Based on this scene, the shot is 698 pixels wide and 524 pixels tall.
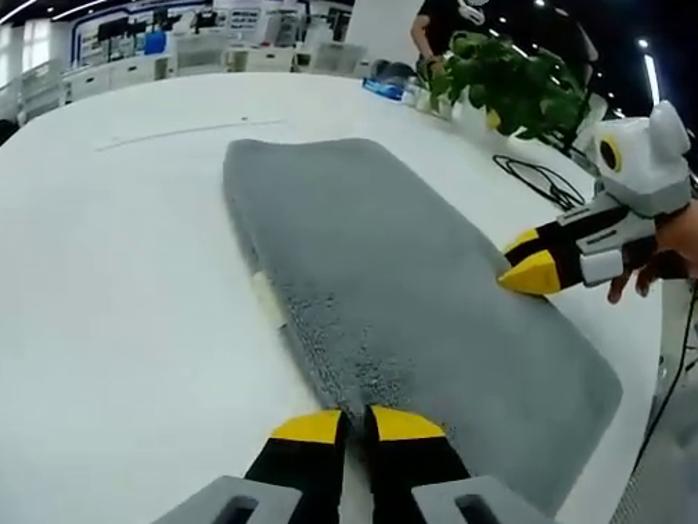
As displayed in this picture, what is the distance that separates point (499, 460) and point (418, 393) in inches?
2.10

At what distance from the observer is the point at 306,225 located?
197 millimetres

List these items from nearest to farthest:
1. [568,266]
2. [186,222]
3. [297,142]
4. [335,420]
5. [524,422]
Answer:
[335,420] < [524,422] < [568,266] < [186,222] < [297,142]

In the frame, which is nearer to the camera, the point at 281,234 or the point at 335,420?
the point at 335,420

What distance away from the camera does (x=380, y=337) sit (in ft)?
0.466

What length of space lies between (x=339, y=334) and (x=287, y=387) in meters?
0.036

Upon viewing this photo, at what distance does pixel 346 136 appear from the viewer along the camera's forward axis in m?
0.400

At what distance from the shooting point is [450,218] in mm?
243

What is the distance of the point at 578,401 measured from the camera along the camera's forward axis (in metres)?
0.123

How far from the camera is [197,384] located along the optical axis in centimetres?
11.7

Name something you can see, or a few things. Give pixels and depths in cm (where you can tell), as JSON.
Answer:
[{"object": "white table", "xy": [101, 286]}, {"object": "potted green plant", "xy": [510, 85], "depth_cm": 46.8}, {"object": "black cable", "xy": [544, 178]}, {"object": "person", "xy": [448, 15]}, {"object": "grey towel", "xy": [406, 286], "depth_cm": 17.1}]

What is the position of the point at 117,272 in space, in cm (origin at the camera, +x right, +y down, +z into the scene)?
(-15.4, 0.4, 15.0)

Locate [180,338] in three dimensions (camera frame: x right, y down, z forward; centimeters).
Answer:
(-8.9, 3.9, 13.2)

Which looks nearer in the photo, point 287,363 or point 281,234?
point 287,363

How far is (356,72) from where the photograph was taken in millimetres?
2392

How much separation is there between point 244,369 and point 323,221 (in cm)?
11.3

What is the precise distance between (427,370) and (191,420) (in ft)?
0.375

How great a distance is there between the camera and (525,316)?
0.562 feet
